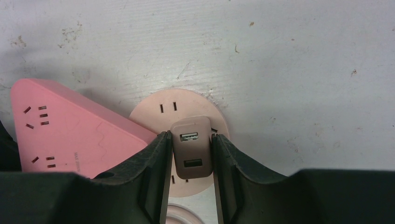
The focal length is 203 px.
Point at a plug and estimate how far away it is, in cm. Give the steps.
Pixel: (191, 149)
Endpoints: (189, 117), (197, 177)
Span in the image = √((197 − 189)² + (177 − 117)²) = 61 px
Actual span ≈ 4.2 cm
Depth = focal length × actual span ÷ span in the image = 203 × 4.2 ÷ 61 = 14.0 cm
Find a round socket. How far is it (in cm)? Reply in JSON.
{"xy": [191, 100], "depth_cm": 19.4}
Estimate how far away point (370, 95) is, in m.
0.185
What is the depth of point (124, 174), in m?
0.073
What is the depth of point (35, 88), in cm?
16.3
